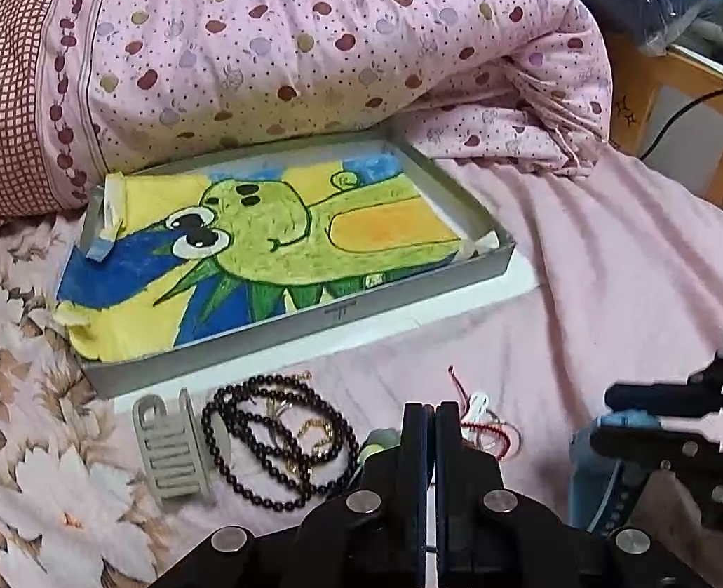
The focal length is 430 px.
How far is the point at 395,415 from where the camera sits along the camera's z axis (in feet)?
0.83

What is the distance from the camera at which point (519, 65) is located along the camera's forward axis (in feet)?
1.52

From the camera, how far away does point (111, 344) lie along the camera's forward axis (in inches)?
10.63

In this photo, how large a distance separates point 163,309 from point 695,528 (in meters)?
0.40

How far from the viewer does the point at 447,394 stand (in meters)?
0.26

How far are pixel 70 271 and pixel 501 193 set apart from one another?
433 mm

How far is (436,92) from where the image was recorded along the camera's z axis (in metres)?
0.50

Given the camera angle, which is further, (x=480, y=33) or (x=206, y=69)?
(x=480, y=33)

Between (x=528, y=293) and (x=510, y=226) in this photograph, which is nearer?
(x=528, y=293)

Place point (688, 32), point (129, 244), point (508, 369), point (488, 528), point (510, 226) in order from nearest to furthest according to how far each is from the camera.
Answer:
point (488, 528) → point (508, 369) → point (129, 244) → point (510, 226) → point (688, 32)

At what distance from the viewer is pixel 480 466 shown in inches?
3.53

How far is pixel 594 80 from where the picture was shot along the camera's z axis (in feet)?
1.47

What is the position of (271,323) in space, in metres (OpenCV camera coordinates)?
(-0.057, 0.018, 0.268)

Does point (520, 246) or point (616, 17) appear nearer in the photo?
point (520, 246)

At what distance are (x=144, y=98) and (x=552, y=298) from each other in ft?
1.32

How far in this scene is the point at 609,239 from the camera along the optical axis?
0.39m

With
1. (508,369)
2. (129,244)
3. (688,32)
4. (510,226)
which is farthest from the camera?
(688,32)

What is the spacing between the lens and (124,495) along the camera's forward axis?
7.68 inches

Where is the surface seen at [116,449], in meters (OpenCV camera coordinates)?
(-0.154, 0.092, 0.221)

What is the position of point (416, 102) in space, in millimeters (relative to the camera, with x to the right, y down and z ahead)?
(63, -240, 499)

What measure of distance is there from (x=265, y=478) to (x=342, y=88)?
0.35 meters

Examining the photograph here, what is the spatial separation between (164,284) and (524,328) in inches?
11.36

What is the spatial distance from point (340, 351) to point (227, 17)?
12.76 inches
